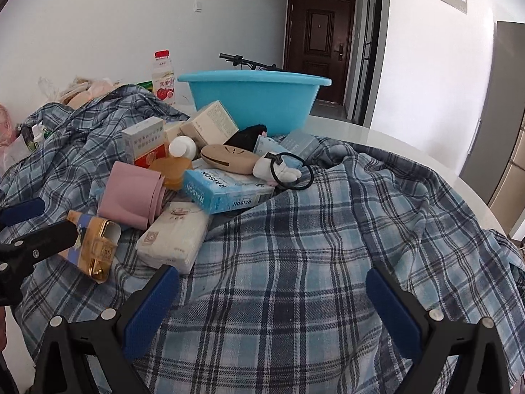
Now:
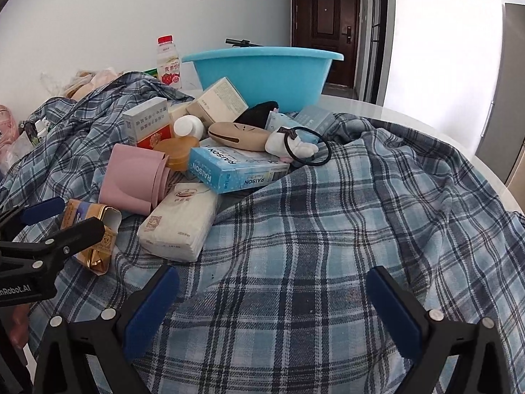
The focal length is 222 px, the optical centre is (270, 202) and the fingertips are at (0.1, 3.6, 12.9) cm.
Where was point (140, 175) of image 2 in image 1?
[139, 193]
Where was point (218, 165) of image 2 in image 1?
[210, 188]
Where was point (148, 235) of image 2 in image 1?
[146, 249]
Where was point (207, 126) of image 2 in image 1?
[200, 147]
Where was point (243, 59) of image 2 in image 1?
[235, 83]
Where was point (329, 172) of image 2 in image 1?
[310, 196]
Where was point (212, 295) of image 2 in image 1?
[204, 303]
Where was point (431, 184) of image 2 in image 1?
[407, 205]
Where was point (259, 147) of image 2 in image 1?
[247, 170]
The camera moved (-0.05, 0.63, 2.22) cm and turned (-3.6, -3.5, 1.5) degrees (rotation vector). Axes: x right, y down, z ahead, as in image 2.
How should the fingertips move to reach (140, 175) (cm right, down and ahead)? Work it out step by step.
Match in image 1: (139, 193)
Lens distortion: too large to triangulate
Depth by eye ≈ 17.2 cm
Right of the camera ≈ -11.5 cm
Down from the camera ≈ -2.4 cm
Offset = (right, down, depth) - fingertips = (-11.5, -2.4, 17.2) - (0.1, 3.6, 12.9) = (-11.6, -6.0, 4.3) cm
Would the fingertips close on that exact spot? no
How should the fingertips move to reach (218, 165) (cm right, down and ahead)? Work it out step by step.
Match in image 1: (210, 188)
Lens distortion: small
Without the rotation = (210, 188) rotated by (3.6, 3.5, -1.5) degrees = (224, 176)
Disparity in y = 176 - 165 = 11 px
Pixels from centre = 176 - 202 = -26 px
Depth = (focal length * move down - pixels from centre * move ahead) / disparity = (222 * 0.63 - (-26) * 2.22) / 11 = (139.86 - (-57.72)) / 11 = 197.58 / 11 = 18.0 cm
Right of the camera ≈ -4.4 cm
Down from the camera ≈ -3.1 cm
Offset = (right, down, depth) - fingertips = (-4.4, -3.1, 18.0) - (0.1, 3.6, 12.9) = (-4.5, -6.7, 5.1) cm
Would the fingertips close on that exact spot? no
